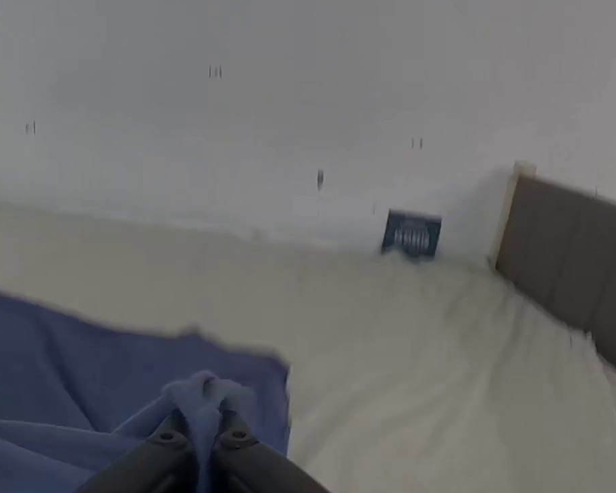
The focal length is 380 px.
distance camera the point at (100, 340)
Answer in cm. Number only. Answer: 41.3
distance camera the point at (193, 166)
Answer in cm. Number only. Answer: 110.5
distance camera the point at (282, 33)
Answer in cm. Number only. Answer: 100.7
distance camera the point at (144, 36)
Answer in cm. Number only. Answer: 97.9
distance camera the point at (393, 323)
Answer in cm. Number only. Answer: 67.7
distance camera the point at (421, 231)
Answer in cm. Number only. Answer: 119.3
